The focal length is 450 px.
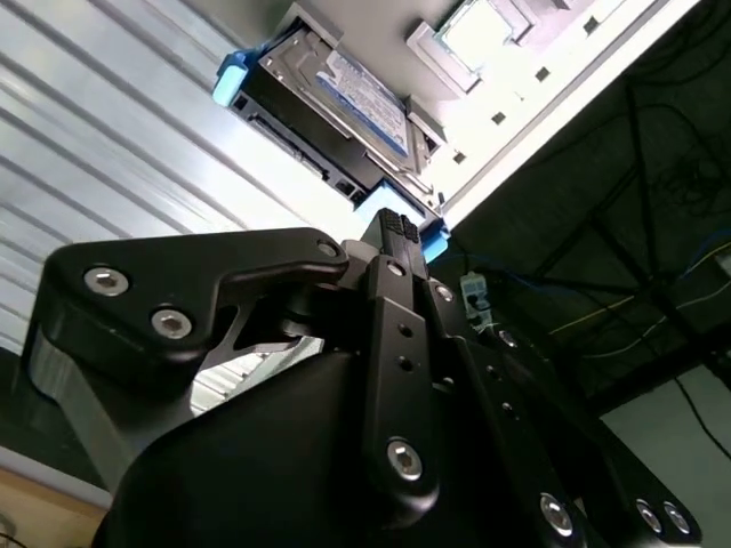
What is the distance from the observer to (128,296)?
0.07 metres

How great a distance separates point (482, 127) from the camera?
335mm

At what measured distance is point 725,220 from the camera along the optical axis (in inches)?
49.64

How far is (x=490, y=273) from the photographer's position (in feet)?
4.52

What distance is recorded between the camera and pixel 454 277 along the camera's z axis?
141.0cm

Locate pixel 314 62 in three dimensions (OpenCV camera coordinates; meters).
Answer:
(-0.024, -0.104, 0.222)

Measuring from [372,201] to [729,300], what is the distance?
1671 mm

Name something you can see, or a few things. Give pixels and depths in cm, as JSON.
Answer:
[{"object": "disk", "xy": [330, 96], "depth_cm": 20.3}]

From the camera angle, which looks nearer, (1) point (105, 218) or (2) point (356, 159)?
(2) point (356, 159)

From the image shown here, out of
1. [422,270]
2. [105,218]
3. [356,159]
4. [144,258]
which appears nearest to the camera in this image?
[144,258]

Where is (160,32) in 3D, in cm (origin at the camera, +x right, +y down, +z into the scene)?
(-14.0, -16.5, 30.8)

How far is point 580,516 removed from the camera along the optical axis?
0.07 meters

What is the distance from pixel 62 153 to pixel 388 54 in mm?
269

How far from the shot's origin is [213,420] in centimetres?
6.5

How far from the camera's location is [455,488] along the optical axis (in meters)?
0.07

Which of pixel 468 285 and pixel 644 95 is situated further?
pixel 468 285

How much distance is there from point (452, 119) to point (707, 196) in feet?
4.15

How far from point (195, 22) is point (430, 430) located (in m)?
0.33
